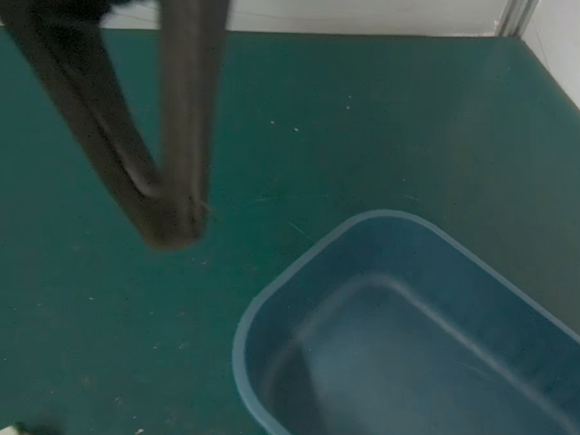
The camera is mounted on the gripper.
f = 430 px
**I'd like the distance from the camera to pixel (412,404).**
0.281m

**What is the distance between the camera and pixel (493,39)?**
0.669m

**From the viewpoint of this shot, is pixel (521,213) under 0.9m away? Reply YES or NO.**
YES

